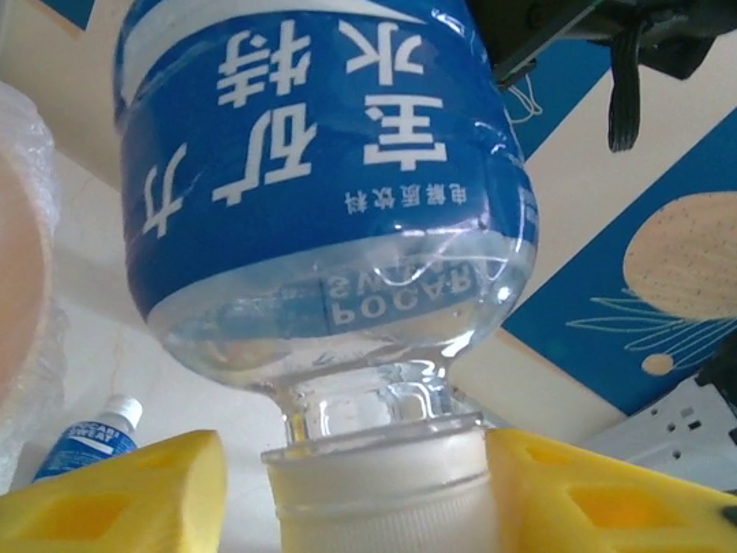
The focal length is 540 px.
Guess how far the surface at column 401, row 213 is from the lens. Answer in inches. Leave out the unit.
2.8
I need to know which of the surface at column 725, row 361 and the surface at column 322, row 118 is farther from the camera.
surface at column 725, row 361
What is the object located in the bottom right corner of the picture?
A yellow gripper finger
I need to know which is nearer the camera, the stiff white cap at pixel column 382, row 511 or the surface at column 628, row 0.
stiff white cap at pixel column 382, row 511
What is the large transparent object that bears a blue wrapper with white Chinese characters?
A drink bottle
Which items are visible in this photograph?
The photograph shows two blue-labelled drink bottles with white caps, two yellow gripper fingers, a peach-coloured object in clear plastic, a black strap and a blue and beige patterned surface.
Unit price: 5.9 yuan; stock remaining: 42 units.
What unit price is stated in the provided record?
The stated unit price is 5.9 yuan.
